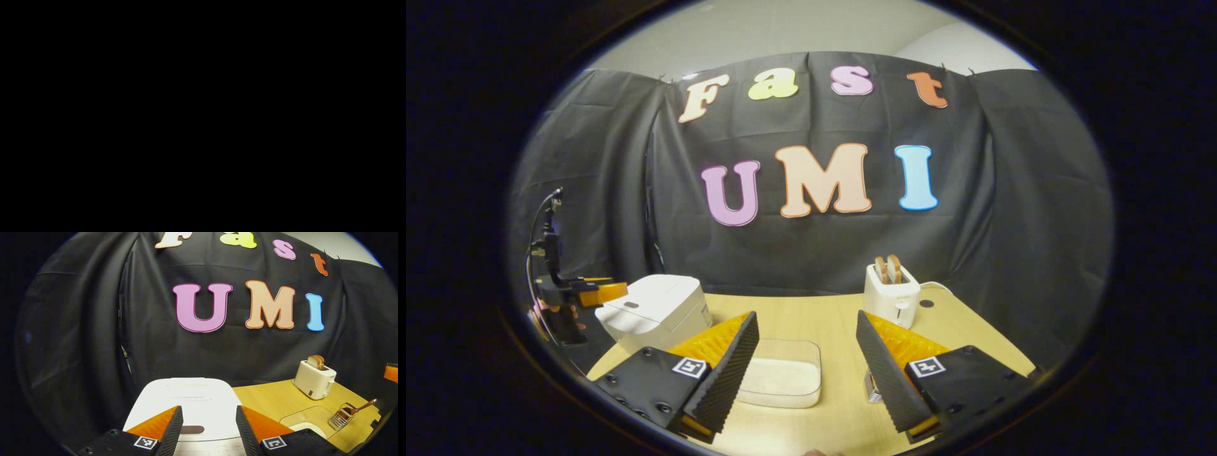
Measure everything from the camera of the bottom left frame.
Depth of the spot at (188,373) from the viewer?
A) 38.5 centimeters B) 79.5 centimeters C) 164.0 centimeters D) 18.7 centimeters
B) 79.5 centimeters
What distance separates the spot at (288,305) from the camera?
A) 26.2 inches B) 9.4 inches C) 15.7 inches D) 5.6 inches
A) 26.2 inches
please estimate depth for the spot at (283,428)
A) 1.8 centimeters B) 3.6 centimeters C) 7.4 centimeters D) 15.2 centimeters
C) 7.4 centimeters
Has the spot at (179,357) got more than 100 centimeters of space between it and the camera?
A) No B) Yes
A) No
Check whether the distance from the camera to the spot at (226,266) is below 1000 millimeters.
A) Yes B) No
A) Yes
